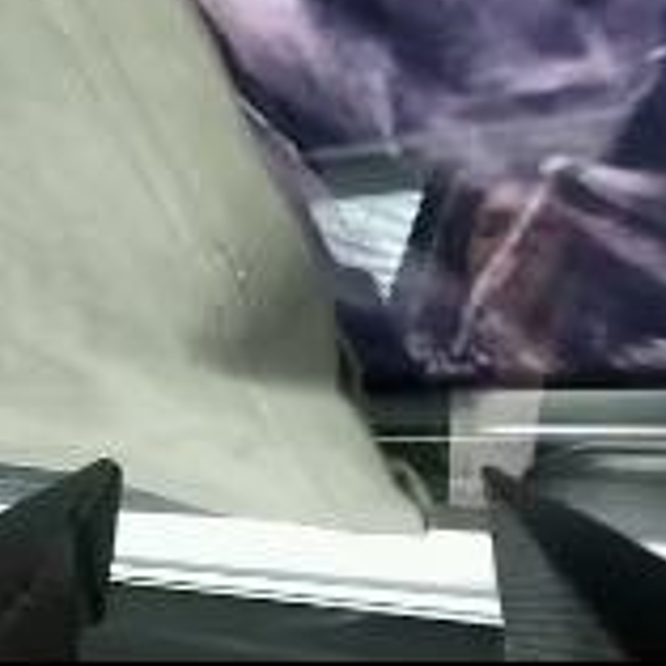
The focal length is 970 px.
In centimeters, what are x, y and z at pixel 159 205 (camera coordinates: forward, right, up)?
(17.0, -3.0, 2.2)

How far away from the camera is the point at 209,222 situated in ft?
0.558

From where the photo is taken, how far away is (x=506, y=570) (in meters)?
0.154

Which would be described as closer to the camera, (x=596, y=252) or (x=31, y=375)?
(x=596, y=252)

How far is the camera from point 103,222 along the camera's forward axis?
177mm

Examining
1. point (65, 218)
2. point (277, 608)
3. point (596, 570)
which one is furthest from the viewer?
point (277, 608)

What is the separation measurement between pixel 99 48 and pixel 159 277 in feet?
0.159

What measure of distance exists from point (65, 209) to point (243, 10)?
58mm

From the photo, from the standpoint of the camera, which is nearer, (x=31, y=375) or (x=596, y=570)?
(x=596, y=570)

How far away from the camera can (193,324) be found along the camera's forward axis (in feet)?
0.630

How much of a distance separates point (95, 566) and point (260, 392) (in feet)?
0.201

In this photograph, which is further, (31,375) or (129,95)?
(31,375)

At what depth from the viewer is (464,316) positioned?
176 mm

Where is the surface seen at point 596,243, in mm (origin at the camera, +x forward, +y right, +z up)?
(156, 41, 14)

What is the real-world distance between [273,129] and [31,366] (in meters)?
0.099

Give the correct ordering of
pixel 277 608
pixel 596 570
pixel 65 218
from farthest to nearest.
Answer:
pixel 277 608 > pixel 65 218 > pixel 596 570

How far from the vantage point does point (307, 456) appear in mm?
213

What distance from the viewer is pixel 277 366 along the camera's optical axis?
0.194 m

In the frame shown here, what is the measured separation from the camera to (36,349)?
21.6 centimetres

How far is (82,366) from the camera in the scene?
0.701 ft

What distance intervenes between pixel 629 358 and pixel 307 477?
78mm

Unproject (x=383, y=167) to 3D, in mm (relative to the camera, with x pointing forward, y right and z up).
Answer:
(155, 8, 26)
